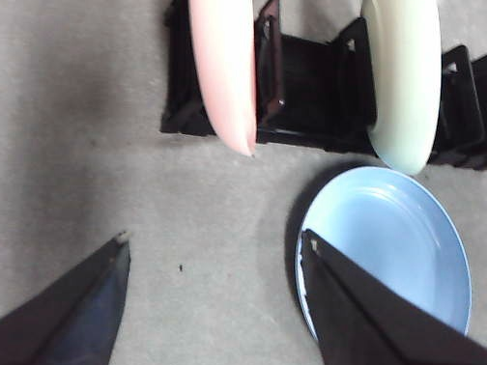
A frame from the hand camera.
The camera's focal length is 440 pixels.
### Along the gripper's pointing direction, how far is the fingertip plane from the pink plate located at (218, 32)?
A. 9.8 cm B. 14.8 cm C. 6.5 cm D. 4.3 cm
B. 14.8 cm

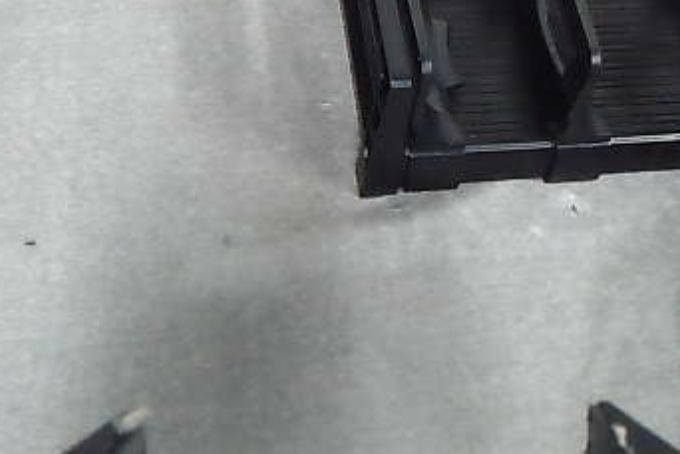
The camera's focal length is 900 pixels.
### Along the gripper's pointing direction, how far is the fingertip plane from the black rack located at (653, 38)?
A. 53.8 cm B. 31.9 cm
B. 31.9 cm

